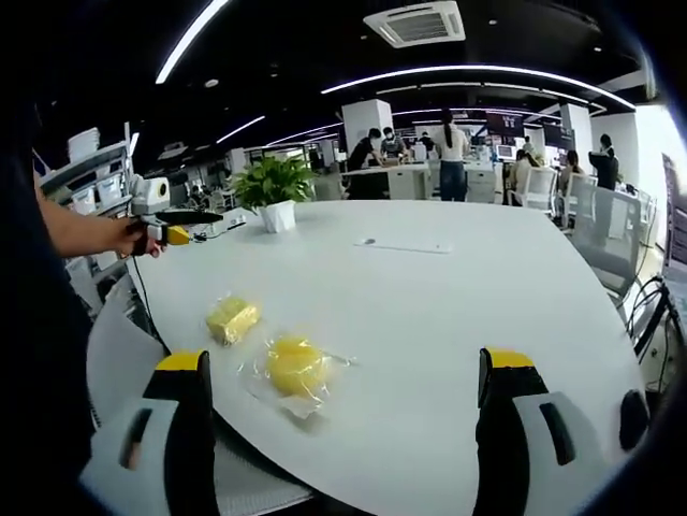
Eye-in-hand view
**Question:** Taking depth into account, what's the distance between the spot at (161,312) and the spot at (342,133)?
**Answer:** 573.5 cm

**Question:** How much farther than the spot at (415,385) is the spot at (406,118) from the camera?
**Answer:** 482.7 cm

**Question:** What's the z-distance of the spot at (249,276) from the camera?
**Answer:** 60.0 cm

